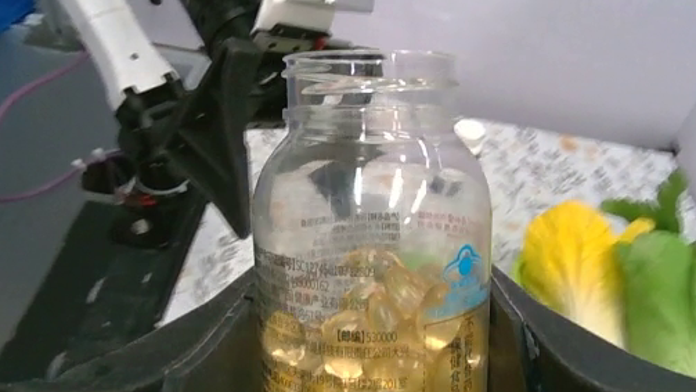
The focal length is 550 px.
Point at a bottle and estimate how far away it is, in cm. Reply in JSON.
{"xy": [374, 214], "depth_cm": 9.7}
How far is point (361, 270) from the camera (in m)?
0.10
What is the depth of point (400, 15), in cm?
82.2
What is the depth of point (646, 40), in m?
0.83
